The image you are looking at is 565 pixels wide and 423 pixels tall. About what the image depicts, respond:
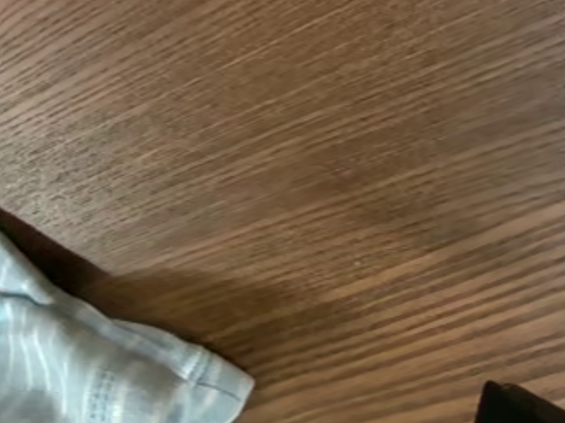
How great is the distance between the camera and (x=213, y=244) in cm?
18.1

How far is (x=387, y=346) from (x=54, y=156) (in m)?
0.125

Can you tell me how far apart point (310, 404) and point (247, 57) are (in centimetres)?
11.6

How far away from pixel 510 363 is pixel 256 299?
0.080 meters

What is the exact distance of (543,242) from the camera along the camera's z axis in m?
0.170

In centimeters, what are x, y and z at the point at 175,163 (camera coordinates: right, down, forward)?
(-3.4, -1.5, 17.5)

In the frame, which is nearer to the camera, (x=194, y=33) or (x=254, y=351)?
(x=194, y=33)

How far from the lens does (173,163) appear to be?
0.175 metres

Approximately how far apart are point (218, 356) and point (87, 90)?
0.098 metres

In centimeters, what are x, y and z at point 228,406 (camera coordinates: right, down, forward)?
(-1.8, 6.6, 18.9)

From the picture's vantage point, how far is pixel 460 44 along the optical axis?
0.518 feet

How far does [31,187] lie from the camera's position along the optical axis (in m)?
0.182

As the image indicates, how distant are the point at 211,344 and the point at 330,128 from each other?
0.083 metres

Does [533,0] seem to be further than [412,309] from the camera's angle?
No

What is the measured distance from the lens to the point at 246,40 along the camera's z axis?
0.163m

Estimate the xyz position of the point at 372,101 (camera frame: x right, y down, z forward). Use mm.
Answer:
(25, -32, 164)

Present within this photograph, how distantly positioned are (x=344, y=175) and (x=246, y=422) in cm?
9.4

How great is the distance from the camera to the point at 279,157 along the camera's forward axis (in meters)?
0.171

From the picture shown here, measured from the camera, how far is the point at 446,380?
0.607 feet

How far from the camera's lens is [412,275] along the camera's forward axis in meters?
0.177
